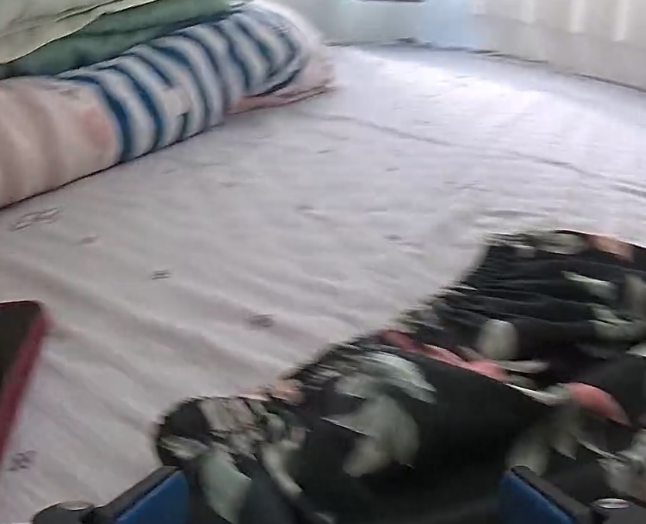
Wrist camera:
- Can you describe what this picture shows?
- A black floral garment lies on a pale sheet in front of a gripper, with striped and green bedding at the back left and part of a dark, red-edged object at the left.
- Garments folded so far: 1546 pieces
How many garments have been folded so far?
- So far, 1546 pieces have been folded.
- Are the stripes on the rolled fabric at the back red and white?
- No, they're blue and white.
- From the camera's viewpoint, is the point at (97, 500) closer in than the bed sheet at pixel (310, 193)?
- Yes.
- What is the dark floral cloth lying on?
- It is lying on a pale bed sheet.
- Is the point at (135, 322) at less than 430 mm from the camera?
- Yes.
